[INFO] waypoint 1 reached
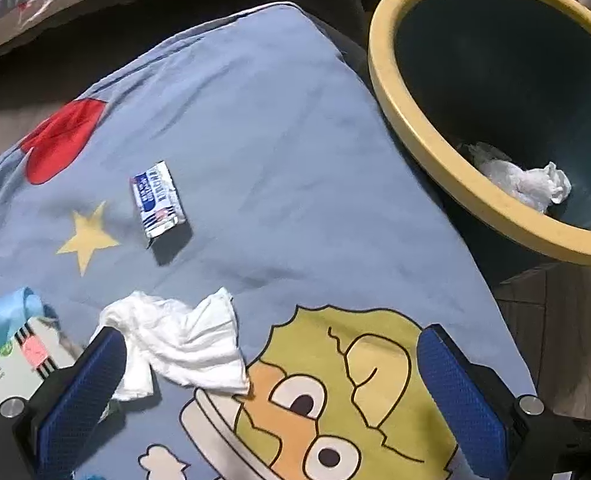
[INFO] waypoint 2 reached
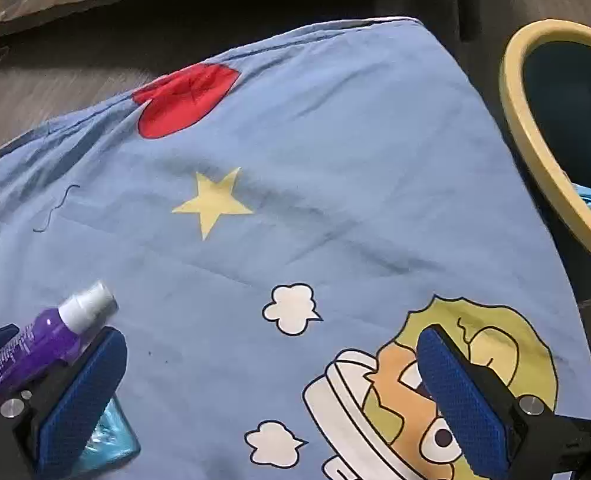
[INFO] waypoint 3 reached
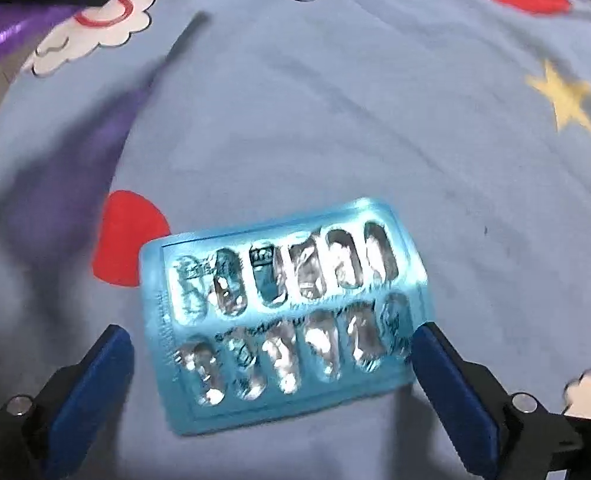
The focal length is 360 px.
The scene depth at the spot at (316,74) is 15.3 cm.
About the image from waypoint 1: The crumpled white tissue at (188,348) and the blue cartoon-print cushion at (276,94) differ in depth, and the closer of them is the crumpled white tissue.
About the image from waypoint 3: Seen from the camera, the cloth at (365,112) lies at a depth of 14.8 cm.
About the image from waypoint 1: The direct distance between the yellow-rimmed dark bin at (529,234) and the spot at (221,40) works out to 25.3 cm.
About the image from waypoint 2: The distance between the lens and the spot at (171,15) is 70.4 cm.
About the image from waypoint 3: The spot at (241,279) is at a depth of 11.8 cm.
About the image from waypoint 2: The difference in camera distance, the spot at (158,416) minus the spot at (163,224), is -4.7 cm.
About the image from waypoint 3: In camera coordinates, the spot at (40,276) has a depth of 12.1 cm.
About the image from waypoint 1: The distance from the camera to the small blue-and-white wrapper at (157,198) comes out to 20.5 cm.
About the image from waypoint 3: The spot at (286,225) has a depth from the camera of 12.5 cm.
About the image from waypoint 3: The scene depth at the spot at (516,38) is 16.1 cm.
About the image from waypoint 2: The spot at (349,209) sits 22.0 cm from the camera.
